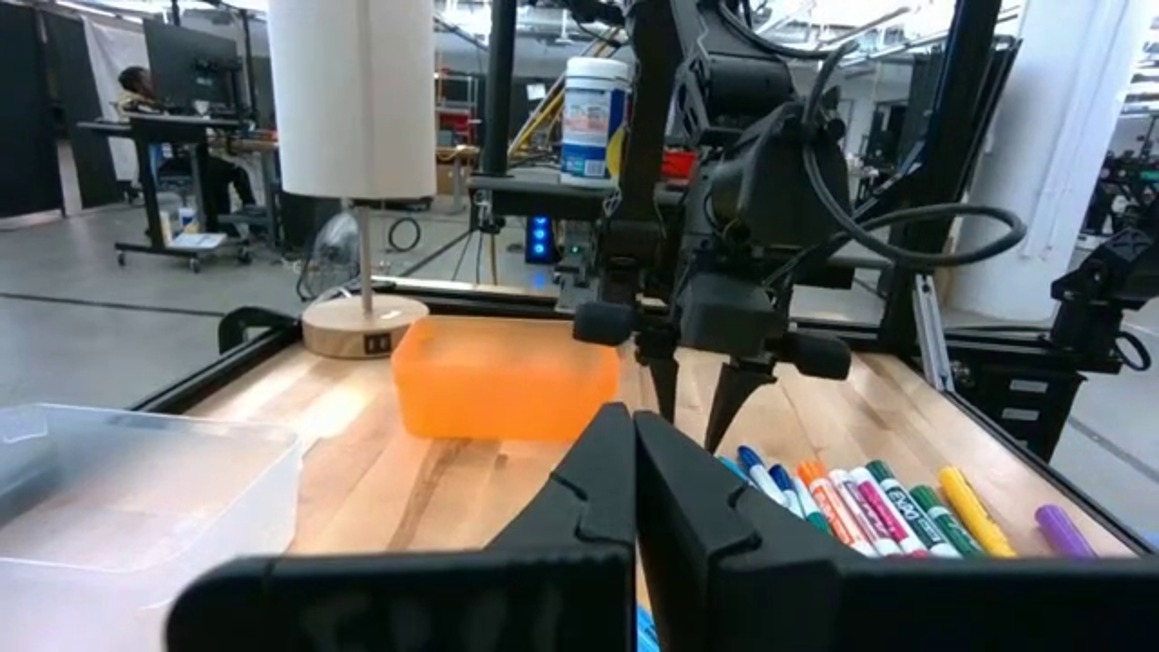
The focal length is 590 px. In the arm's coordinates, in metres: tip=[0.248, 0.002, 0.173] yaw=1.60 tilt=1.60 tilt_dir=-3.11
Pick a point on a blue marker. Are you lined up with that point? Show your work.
Blue marker: at (783, 479)
Going straight down, the gripper lands: below the picture
Error right in the picture ≈ 0.128 m
Error up in the picture ≈ 0.229 m
Picture right, in the arm's axes = (cos(yaw), sin(yaw)) = (cos(1.60), sin(1.60)) = (-0.029, 1.000)
Picture up, in the arm's axes = (-sin(yaw), cos(yaw)) = (-1.000, -0.029)
Move = error right × picture right + error up × picture up = 0.128 × (-0.029, 1.000) + 0.229 × (-1.000, -0.029) = (-0.233, 0.121) m
Goal = tip + move = (0.248, 0.002) + (-0.233, 0.121) = (0.015, 0.123) m
Distance to move = √((-0.233)² + 0.121²) = 0.263 m
Lined up (within 0.02 m)? 0.263 ≥ 0.02, so no
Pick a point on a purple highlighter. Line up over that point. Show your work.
Purple highlighter: at (1056, 524)
Going straight down, the gripper lands: below the picture
Error right in the picture ≈ 0.288 m
Error up in the picture ≈ 0.201 m
Picture right, in the arm's axes = (cos(yaw), sin(yaw)) = (cos(1.60), sin(1.60)) = (-0.029, 1.000)
Picture up, in the arm's axes = (-sin(yaw), cos(yaw)) = (-1.000, -0.029)
Move = error right × picture right + error up × picture up = 0.288 × (-0.029, 1.000) + 0.201 × (-1.000, -0.029) = (-0.209, 0.282) m
Goal = tip + move = (0.248, 0.002) + (-0.209, 0.282) = (0.039, 0.284) m
Distance to move = √((-0.209)² + 0.282²) = 0.351 m
Lined up before moving (within 0.02 m)? 0.351 ≥ 0.02, so no
